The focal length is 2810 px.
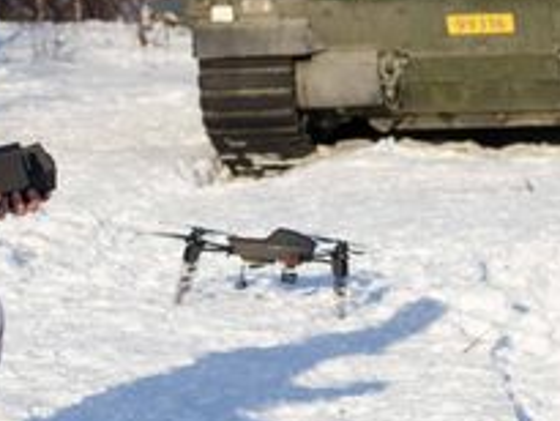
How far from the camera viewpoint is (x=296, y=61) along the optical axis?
15107 mm

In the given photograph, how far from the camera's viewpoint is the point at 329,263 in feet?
36.6

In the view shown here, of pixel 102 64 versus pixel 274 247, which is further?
pixel 102 64

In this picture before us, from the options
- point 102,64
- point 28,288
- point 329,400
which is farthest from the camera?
point 102,64

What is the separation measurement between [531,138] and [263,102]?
239 cm

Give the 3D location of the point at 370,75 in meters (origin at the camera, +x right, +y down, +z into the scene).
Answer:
(0.48, -0.72, 14.91)

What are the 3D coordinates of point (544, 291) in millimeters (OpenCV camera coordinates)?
(1031, 314, 10909)

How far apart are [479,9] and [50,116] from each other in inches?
171

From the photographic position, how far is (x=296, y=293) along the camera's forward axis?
10535 millimetres

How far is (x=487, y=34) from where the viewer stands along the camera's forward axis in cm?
1459

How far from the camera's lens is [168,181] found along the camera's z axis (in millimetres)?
14645

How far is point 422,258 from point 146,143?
5402 millimetres

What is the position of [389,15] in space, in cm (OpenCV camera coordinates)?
(58, -103, 1476)

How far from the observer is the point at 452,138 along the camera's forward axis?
16.8m

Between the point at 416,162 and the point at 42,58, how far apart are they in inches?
354

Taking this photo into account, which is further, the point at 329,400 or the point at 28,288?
the point at 28,288

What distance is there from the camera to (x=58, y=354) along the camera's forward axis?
29.7 feet

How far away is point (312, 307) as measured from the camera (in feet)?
33.8

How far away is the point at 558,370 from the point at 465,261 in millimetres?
2040

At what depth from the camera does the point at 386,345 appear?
956 centimetres

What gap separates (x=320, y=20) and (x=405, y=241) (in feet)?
10.6

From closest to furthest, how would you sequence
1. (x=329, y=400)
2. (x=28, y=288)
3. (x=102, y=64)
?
(x=329, y=400) → (x=28, y=288) → (x=102, y=64)
